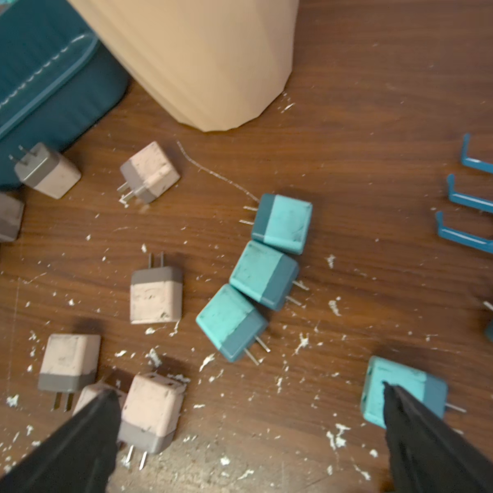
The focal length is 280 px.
Question: Before the grasp: does the teal plug at pixel 265,273 fit within a 0.91 inches grip aperture? Write 1 for yes and 0 for no.
Answer: 0

Question: Find the real distance, not the image one, between the dark teal tray at pixel 6,77 and the beige-pink plugs at pixel 155,299. Give it in inches. No need to be exact. Just the number.
Answer: 15

Question: Let me know the depth of the dark teal tray. Give it in inches. No need to be exact. Just the number.
Answer: 15

Question: Estimate depth: the teal plug at pixel 265,273. Give it in inches. No need to be exact. Just the number.
Answer: 9

Question: Is the flower pot nearer to the camera than the beige-pink plugs at pixel 155,299, or the other way round?
Answer: flower pot

